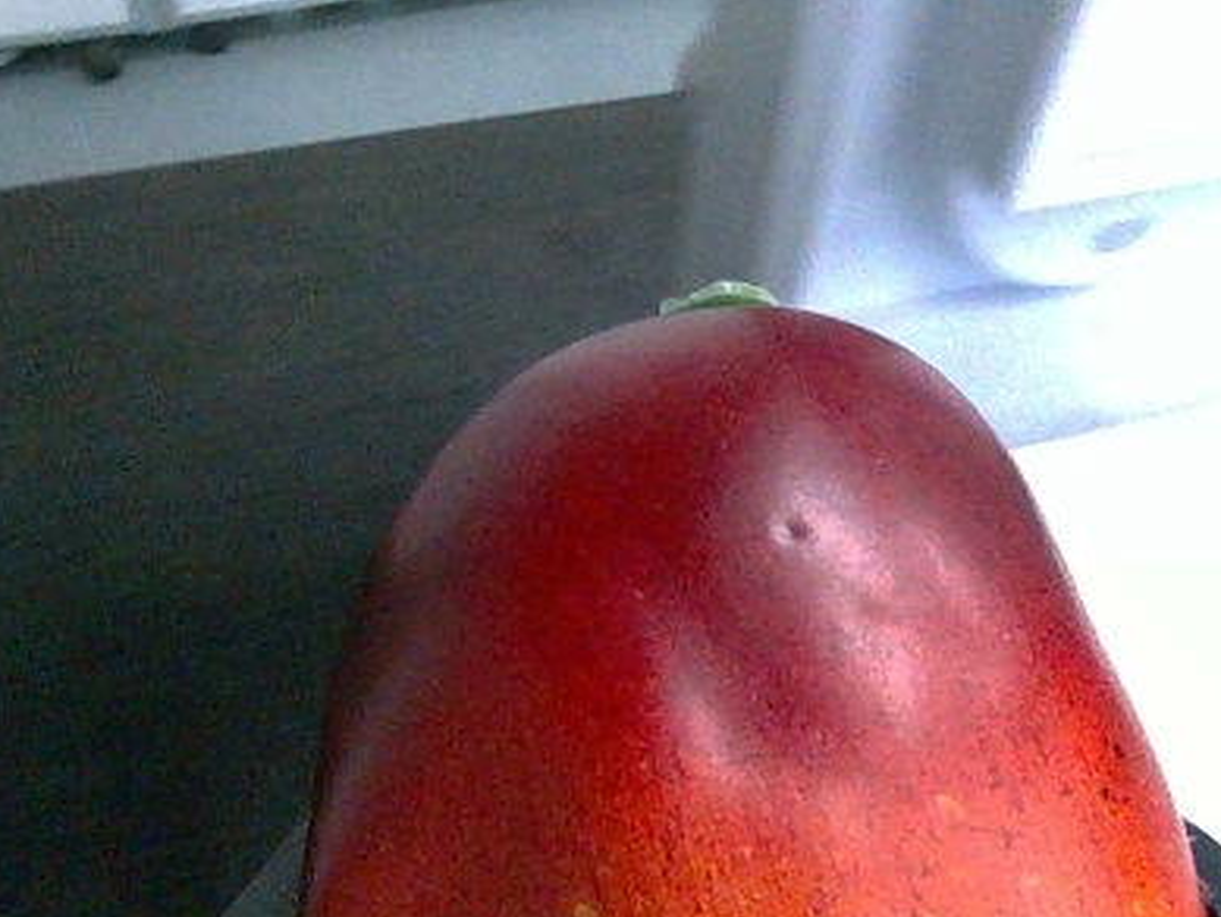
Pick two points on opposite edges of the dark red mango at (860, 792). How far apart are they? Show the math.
Real size ≈ 5.2 cm
Opposite edges: (321, 792), (1169, 792)
Apparent size = 1169 − 321 = 848 px
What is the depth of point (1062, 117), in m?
0.277
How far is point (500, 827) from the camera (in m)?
0.072
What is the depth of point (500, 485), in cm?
8.7
